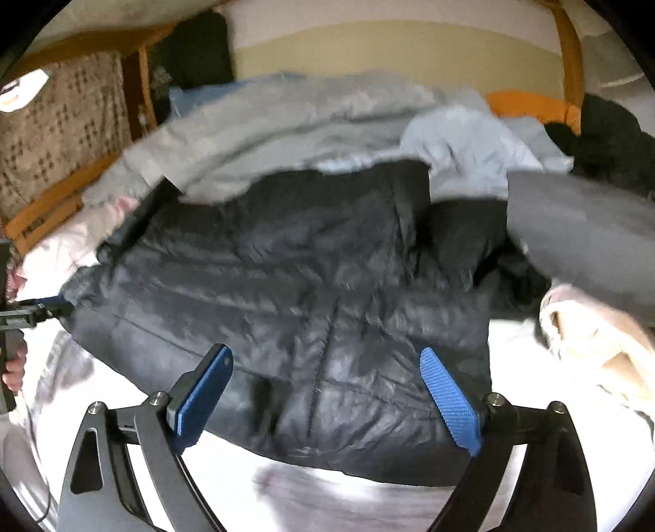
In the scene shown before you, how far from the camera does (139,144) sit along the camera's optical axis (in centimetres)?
62.6

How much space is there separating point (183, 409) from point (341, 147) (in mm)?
580

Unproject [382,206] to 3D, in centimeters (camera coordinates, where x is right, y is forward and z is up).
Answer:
(5.5, 23.8, 6.8)

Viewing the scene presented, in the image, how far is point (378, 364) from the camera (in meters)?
0.156

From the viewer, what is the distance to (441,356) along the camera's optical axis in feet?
0.319

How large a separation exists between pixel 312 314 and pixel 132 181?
86.5cm

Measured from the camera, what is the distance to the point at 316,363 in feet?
0.548

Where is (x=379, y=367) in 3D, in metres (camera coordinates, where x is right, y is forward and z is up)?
(0.034, 0.154, -0.060)

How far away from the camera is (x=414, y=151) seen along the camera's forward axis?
40.6cm

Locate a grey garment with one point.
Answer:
(581, 233)

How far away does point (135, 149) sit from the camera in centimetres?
62.2

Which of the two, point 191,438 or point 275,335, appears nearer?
point 191,438

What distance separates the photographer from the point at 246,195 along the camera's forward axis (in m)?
0.434

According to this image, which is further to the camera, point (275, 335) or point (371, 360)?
point (275, 335)

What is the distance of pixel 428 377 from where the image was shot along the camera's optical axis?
10.3 cm

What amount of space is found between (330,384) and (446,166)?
429 mm

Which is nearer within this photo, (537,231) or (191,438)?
(191,438)

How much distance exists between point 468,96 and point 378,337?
0.697 m
